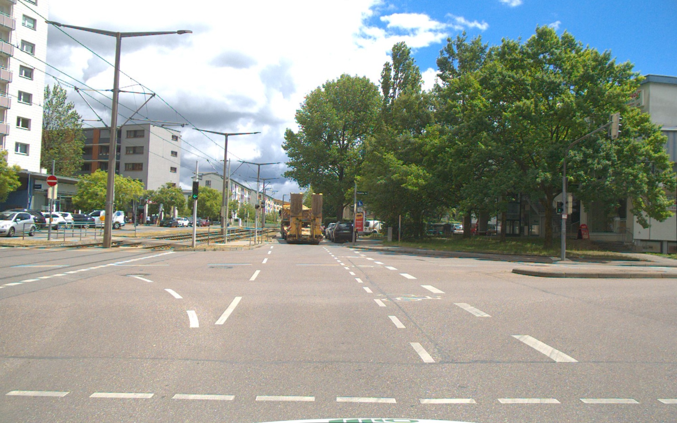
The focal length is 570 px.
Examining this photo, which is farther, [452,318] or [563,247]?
[563,247]

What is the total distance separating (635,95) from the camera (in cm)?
3698

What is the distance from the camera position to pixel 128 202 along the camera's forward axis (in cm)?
6479

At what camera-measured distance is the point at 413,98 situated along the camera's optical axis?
43.9m

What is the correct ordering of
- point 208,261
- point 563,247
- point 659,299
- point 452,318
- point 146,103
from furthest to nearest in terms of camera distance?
point 563,247
point 146,103
point 208,261
point 659,299
point 452,318

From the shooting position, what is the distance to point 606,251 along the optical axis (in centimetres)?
3388

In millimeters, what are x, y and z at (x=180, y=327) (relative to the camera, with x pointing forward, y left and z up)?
(7700, 2218, -1537)

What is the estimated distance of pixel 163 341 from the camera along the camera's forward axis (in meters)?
6.82

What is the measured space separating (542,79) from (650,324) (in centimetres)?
2418

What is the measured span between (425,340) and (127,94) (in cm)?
2326

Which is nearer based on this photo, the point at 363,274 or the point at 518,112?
the point at 363,274

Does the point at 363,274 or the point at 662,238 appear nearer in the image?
the point at 363,274

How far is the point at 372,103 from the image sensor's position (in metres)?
77.6

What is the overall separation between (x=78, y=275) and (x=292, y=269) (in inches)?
235

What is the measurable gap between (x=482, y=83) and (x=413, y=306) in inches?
983

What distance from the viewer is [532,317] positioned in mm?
9086

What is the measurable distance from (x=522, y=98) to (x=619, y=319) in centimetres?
2459

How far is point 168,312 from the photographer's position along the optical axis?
9102 mm

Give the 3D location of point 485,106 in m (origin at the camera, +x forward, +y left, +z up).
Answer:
(34.98, -8.66, 5.94)

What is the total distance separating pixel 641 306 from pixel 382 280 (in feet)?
20.1

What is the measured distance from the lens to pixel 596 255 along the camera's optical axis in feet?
97.9

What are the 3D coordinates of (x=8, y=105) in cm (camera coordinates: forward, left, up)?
(6172, 3632, 1057)

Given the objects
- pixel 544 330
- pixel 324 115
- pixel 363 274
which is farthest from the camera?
pixel 324 115
